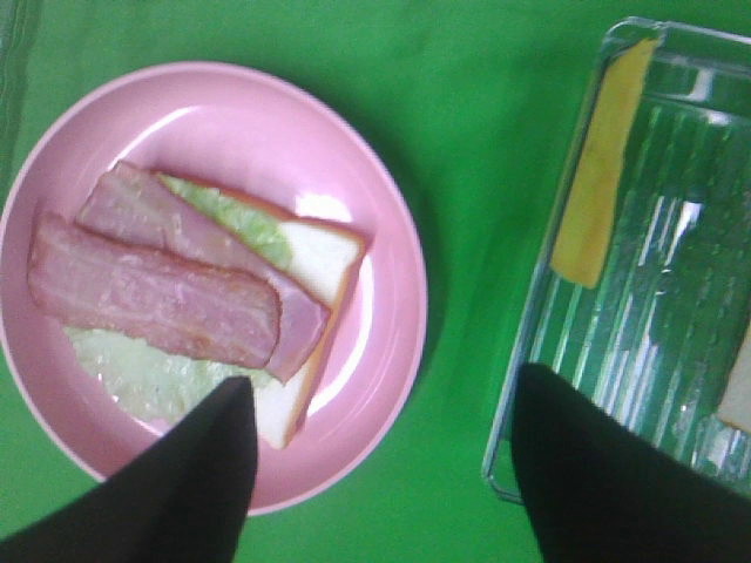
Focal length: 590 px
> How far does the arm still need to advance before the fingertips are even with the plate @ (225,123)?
7.6 inches
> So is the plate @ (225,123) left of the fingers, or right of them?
Left
